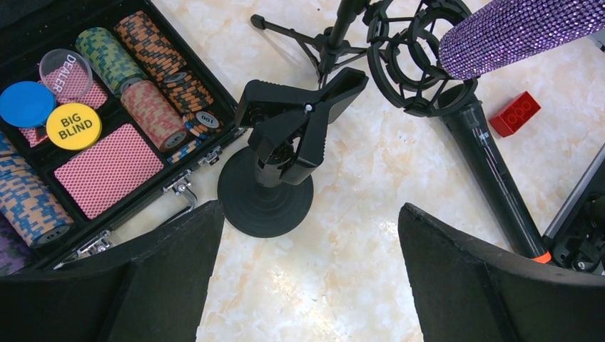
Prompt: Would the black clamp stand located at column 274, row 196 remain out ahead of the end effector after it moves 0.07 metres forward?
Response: yes

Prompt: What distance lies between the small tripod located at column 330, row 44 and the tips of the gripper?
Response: Around 0.237 metres to the small tripod located at column 330, row 44.

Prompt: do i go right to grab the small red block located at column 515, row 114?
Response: yes

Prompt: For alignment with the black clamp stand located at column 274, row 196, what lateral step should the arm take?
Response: 0.037 metres left.

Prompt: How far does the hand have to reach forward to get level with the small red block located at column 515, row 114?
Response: About 0.246 metres, forward only.

